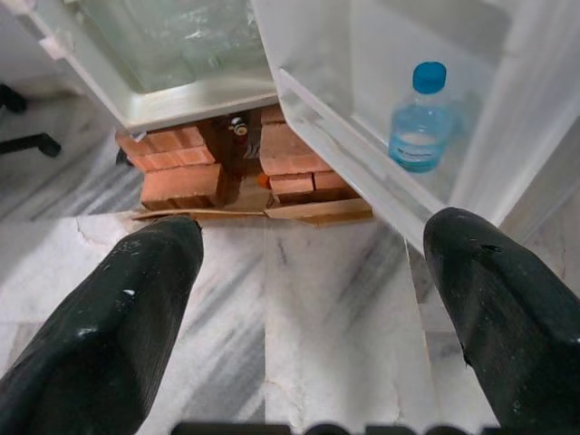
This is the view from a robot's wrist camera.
[request] Tell me how wide the blue cap at (430, 74) is. No need to be exact.
[reply] 1 inch.
[request] Estimate the camera's range to the blue cap at (430, 74). No need to be exact.
[reply] 13 inches.
